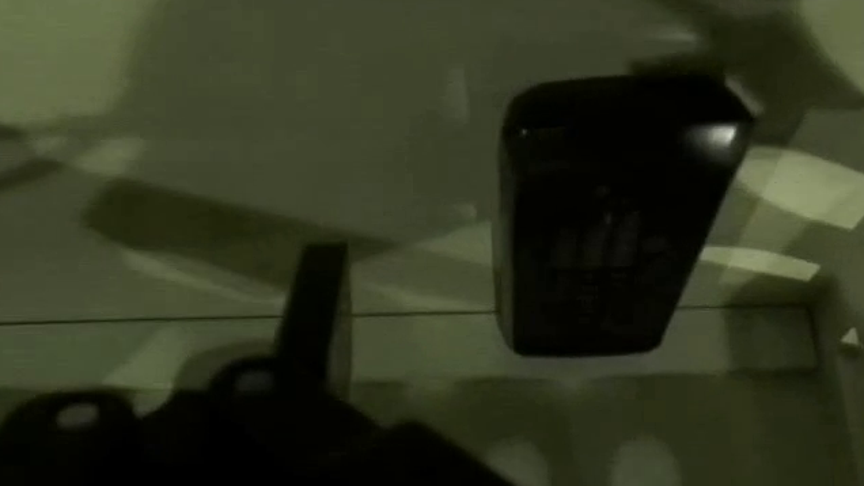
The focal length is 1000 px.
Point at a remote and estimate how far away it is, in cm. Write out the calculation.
Location: (605, 220)
Edge pixels: (497, 210), (714, 218)
Span in pixels = sqrt((714 - 497)**2 + (218 - 210)**2) = 217 px
Physical span ~ 5.1 cm
Distance from the camera = focal length * physical span / span in pixels = 1000 * 5.1 / 217 = 23.5 cm
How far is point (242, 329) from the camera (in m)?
0.35
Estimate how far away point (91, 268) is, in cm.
30.9
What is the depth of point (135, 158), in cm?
24.6
